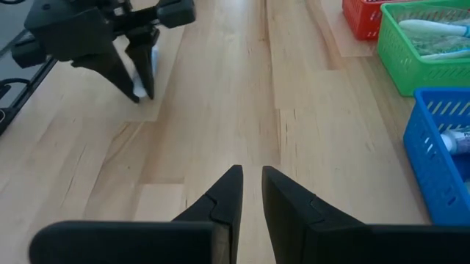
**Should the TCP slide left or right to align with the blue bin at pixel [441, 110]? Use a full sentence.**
Relative to the gripper, the blue bin is on the right.

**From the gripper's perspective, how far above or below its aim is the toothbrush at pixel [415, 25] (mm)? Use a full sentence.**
In the tool frame, the up-or-down offset from the tool line to the toothbrush at pixel [415, 25] is 77 mm up.

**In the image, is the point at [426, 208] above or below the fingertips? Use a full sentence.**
The point at [426, 208] appears below the fingertips in the image.

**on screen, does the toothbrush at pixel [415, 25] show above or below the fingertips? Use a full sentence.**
The toothbrush at pixel [415, 25] appears above the fingertips in the image.

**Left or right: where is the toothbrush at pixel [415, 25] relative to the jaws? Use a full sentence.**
For alignment with the toothbrush at pixel [415, 25], the direction of travel is right.

